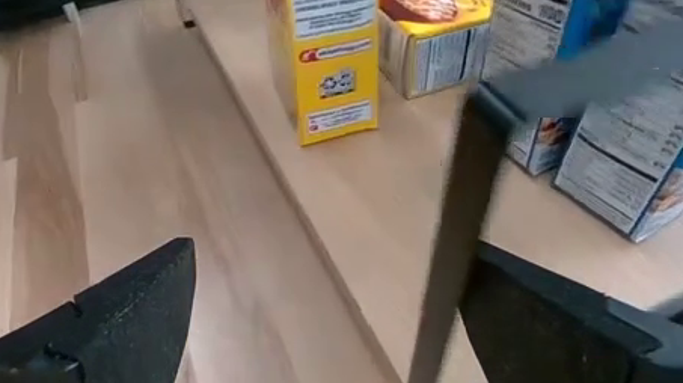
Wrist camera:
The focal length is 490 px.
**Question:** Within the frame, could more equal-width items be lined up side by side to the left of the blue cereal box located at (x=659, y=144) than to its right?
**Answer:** yes

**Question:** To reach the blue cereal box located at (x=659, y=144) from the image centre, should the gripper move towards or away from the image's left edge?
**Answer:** away from

